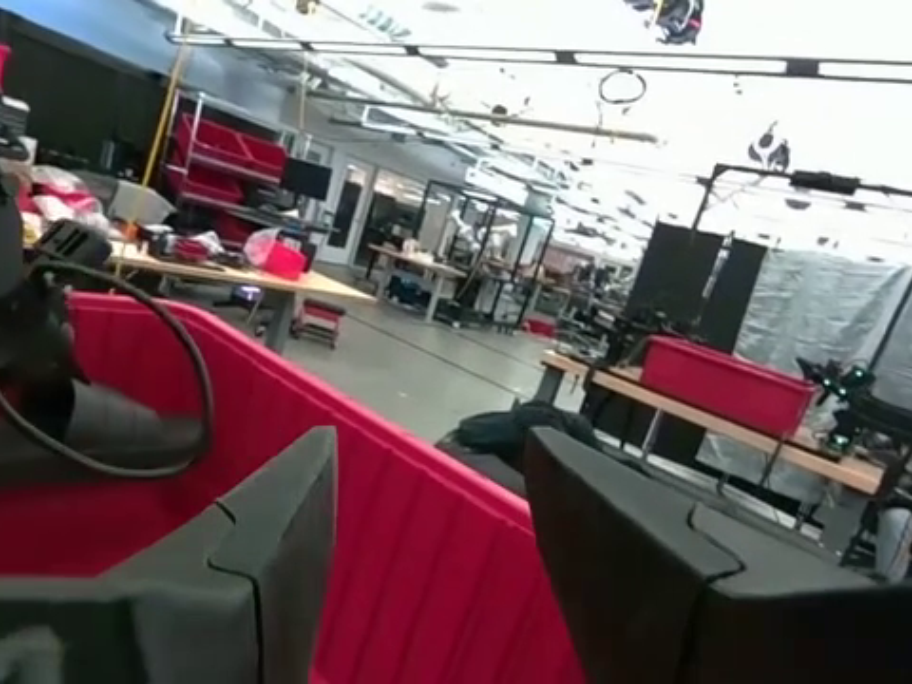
Find the distance between the red bin at (734, 388) and the camera. Answer in a sentence.
The estimated depth of the red bin at (734, 388) from the camera is 2.4 m.
Is the breadth of the red bin at (734, 388) smaller than 0.6 m? True or false?
True
